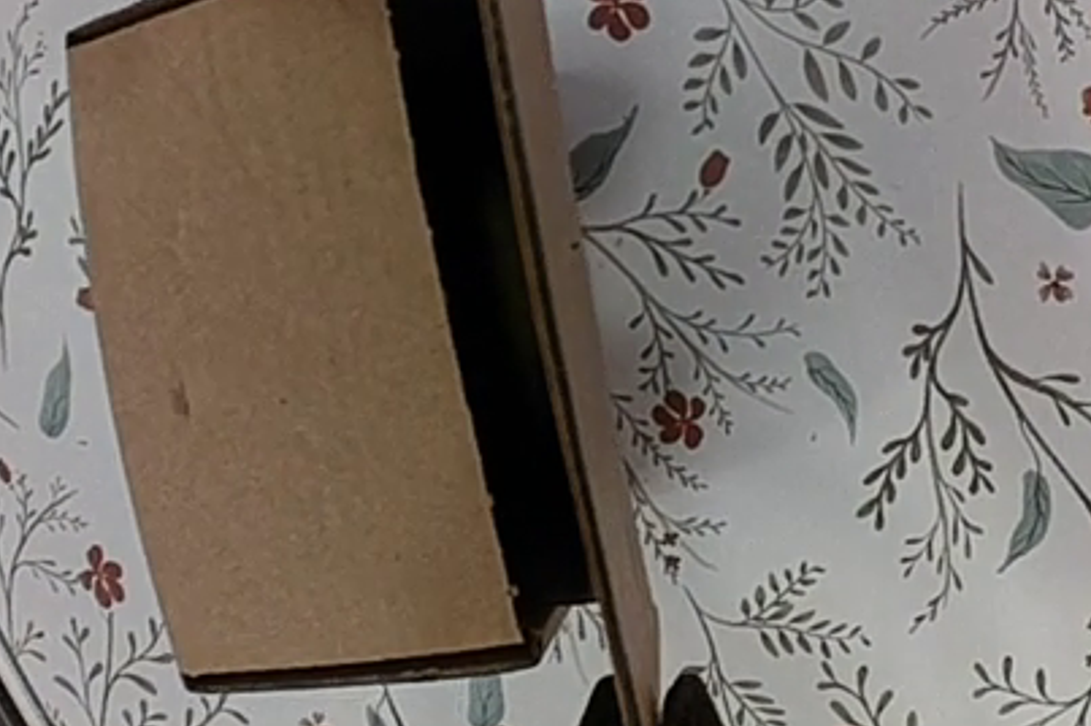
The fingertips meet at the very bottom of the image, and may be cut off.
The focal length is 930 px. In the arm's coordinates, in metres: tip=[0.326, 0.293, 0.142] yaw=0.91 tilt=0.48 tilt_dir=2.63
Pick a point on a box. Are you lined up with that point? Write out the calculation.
Box: pixel (342, 293)
Where the gripper would land: (685, 469)
Gap right in the picture ≈ -0.044 m
Gap up in the picture ≈ 0.047 m
Picture right, in the arm's axes = (cos(yaw), sin(yaw)) = (cos(0.91), sin(0.91)) = (0.614, 0.790)
Picture up, in the arm's axes = (-sin(yaw), cos(yaw)) = (-0.790, 0.614)
Move = gap right × picture right + gap up × picture up = -0.044 × (0.614, 0.790) + 0.047 × (-0.790, 0.614) = (-0.064, -0.006) m
New position = tip + move = (0.326, 0.293) + (-0.064, -0.006) = (0.262, 0.287) m
Length of the move = √((-0.064)² + (-0.006)²) = 0.064 m
Lined up (within 0.02 m)? 0.064 ≥ 0.02, so no
